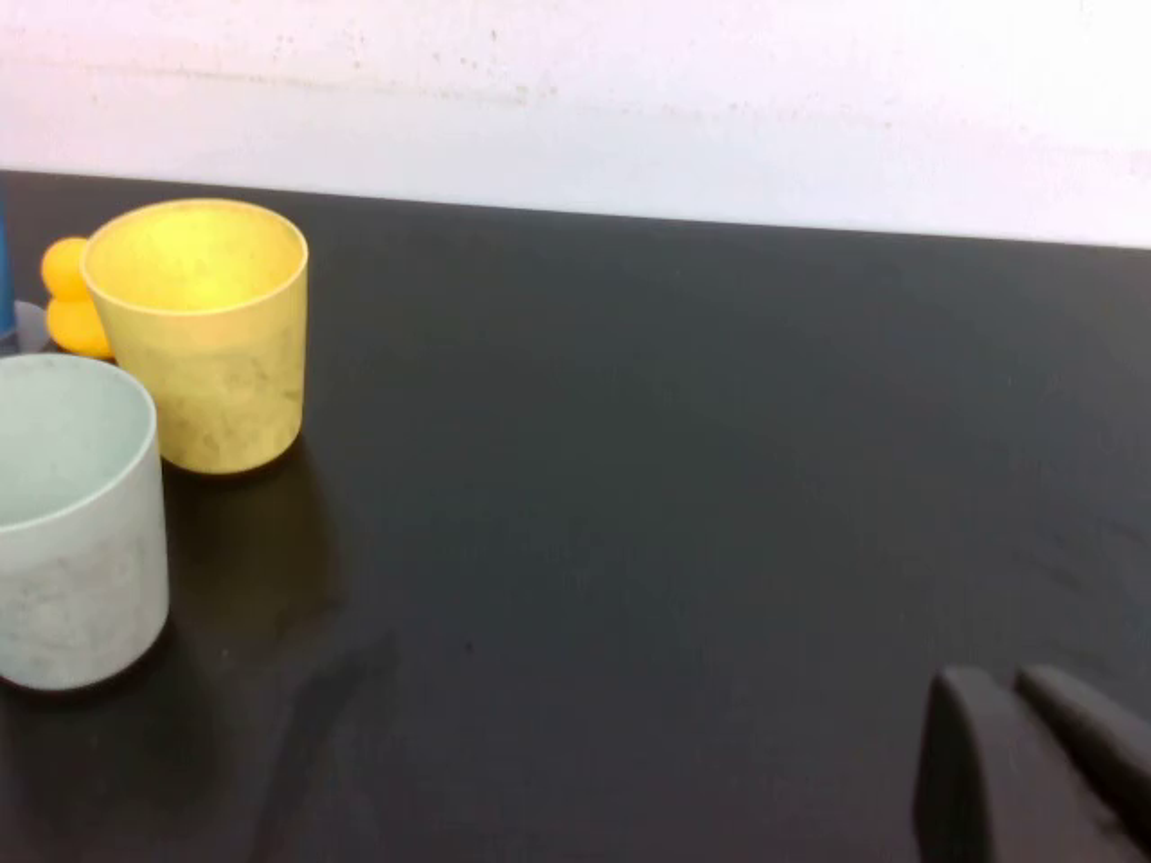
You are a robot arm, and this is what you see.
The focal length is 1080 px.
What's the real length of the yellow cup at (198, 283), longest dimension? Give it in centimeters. Around 12 cm, longest side.
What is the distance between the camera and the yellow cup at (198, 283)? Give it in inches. Somewhere near 19 in.
